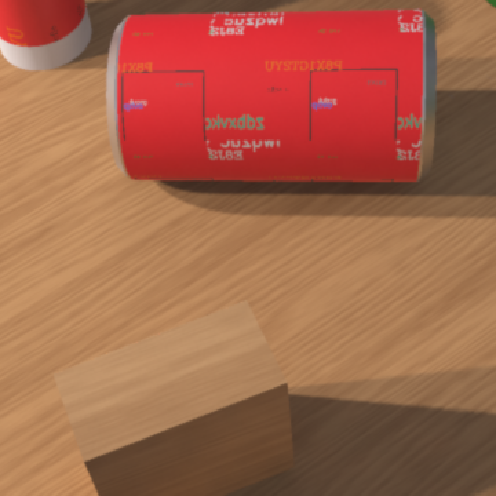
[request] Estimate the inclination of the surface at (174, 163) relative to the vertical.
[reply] 3°
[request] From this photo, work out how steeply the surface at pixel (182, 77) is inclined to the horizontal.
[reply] 29°
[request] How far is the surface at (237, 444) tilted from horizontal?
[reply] 90°
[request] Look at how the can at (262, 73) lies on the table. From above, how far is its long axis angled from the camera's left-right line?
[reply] 4°
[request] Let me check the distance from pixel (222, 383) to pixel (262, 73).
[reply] 12.8 cm
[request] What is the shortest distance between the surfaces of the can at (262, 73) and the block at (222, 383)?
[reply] 8.0 cm
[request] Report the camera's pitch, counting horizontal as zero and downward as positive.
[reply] 54°
